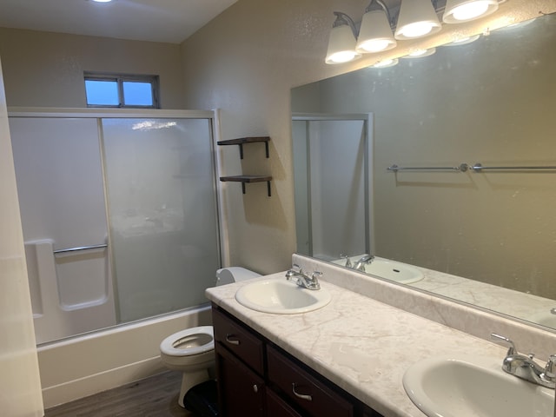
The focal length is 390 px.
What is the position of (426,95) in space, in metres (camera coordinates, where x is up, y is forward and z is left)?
(0.44, 1.54, -0.58)

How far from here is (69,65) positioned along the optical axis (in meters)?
3.17

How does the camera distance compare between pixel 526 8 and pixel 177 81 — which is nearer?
pixel 526 8

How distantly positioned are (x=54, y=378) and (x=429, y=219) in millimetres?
2552

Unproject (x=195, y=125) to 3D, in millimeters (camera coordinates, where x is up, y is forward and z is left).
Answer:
(657, 3115, 650)

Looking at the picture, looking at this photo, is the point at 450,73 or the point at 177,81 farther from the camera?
the point at 177,81

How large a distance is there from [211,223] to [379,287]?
181 cm

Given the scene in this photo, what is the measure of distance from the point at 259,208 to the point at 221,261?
0.82 metres

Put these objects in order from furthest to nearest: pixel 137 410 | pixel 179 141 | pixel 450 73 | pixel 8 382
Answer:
1. pixel 179 141
2. pixel 137 410
3. pixel 450 73
4. pixel 8 382

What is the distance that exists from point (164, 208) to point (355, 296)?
1807 mm

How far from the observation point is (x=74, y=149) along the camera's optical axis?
3.22 m

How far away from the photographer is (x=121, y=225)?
2918 millimetres

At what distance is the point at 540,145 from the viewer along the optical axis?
47.1 inches

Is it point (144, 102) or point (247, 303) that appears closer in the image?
point (247, 303)

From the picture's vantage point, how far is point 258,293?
6.66 feet

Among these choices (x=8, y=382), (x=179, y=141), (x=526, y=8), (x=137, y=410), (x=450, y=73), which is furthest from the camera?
(x=179, y=141)

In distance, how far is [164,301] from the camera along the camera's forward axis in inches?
123

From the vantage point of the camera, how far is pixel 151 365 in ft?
9.51

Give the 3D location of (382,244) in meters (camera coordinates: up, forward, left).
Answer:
(-0.17, 1.80, -0.48)

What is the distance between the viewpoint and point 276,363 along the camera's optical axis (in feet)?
4.89

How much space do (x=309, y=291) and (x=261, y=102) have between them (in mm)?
1260

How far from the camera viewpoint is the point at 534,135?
121 centimetres

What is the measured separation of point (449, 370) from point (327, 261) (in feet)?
3.23
